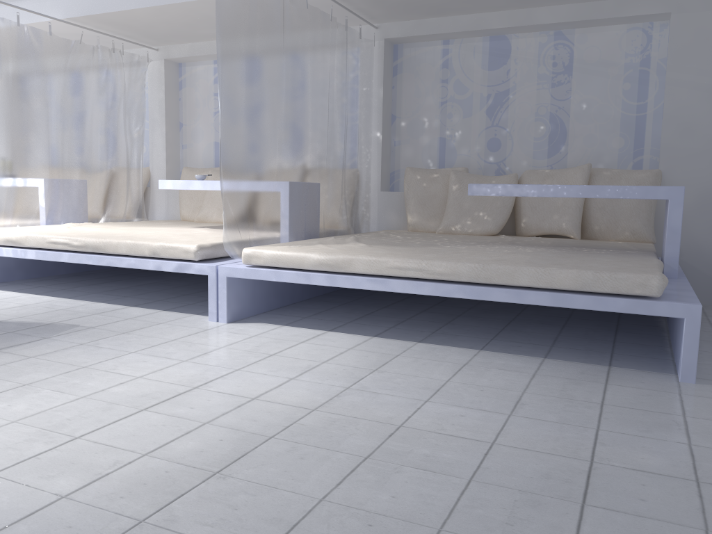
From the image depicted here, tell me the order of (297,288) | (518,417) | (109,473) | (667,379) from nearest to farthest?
(109,473), (518,417), (667,379), (297,288)

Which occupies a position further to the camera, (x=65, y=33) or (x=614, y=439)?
(x=65, y=33)

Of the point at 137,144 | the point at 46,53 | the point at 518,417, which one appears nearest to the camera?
the point at 518,417

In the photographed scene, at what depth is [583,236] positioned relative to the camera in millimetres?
4228

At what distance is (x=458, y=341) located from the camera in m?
2.91

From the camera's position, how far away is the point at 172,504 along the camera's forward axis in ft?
4.45

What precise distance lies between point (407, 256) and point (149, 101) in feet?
13.1

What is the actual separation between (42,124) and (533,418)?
4.30 metres

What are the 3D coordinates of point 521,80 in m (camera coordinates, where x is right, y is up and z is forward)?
(1.24, 1.39, 4.60)

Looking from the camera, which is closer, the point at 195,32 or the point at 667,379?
the point at 667,379

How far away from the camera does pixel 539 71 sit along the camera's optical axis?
14.9 ft

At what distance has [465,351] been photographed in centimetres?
273

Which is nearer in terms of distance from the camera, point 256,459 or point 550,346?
point 256,459

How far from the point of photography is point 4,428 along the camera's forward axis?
1.76 metres

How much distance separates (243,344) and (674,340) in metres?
1.93

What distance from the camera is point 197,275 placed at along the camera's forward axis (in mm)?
4960

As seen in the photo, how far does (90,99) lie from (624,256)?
14.0 ft

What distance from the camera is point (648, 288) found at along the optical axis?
7.76 ft

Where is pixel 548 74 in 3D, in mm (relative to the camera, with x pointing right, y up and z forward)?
(1413, 1413, 4516)

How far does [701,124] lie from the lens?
397 cm

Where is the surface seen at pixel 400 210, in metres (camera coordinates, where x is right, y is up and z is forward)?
(0.36, 0.45, 4.89)

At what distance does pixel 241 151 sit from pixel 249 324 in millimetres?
935

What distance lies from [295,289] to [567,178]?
2.02 meters
